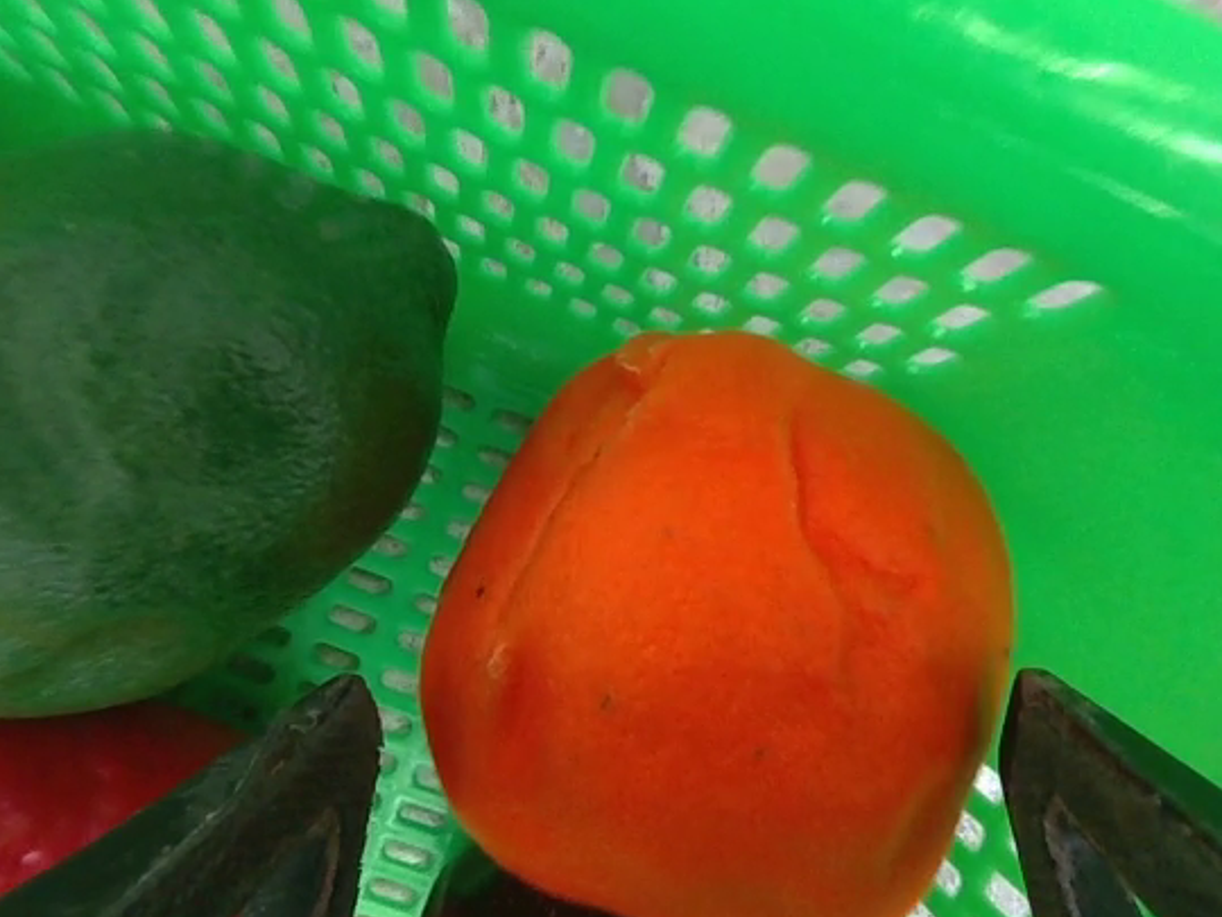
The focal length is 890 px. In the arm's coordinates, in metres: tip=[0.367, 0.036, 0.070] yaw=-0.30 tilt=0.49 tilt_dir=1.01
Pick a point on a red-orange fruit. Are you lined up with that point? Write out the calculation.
Red-orange fruit: at (723, 626)
Spot straight below the gripper: (692, 723)
Gap right in the picture ≈ 0.002 m
Gap up in the picture ≈ 0.012 m
Picture right, in the arm's axes = (cos(yaw), sin(yaw)) = (cos(-0.30), sin(-0.30)) = (0.955, -0.296)
Picture up, in the arm's axes = (-sin(yaw), cos(yaw)) = (0.296, 0.955)
Move = gap right · picture right + gap up · picture up = 0.002 · (0.955, -0.296) + 0.012 · (0.296, 0.955) = (0.005, 0.011) m
Target = tip + move = (0.367, 0.036) + (0.005, 0.011) = (0.372, 0.047) m
Distance to move = √(0.005² + 0.011²) = 0.012 m
Lined up (within 0.02 m)? 0.012 < 0.02, so yes
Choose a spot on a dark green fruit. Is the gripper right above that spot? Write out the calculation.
Dark green fruit: at (168, 422)
Spot straight below the gripper: (692, 723)
Gap right in the picture ≈ -0.052 m
Gap up in the picture ≈ 0.032 m
Picture right, in the arm's axes = (cos(yaw), sin(yaw)) = (cos(-0.30), sin(-0.30)) = (0.955, -0.296)
Picture up, in the arm's axes = (-sin(yaw), cos(yaw)) = (0.296, 0.955)
Move = gap right · picture right + gap up · picture up = -0.052 · (0.955, -0.296) + 0.032 · (0.296, 0.955) = (-0.040, 0.046) m
Target = tip + move = (0.367, 0.036) + (-0.040, 0.046) = (0.327, 0.082) m
Distance to move = √((-0.040)² + 0.046²) = 0.061 m
Lined up (within 0.02 m)? 0.061 ≥ 0.02, so no
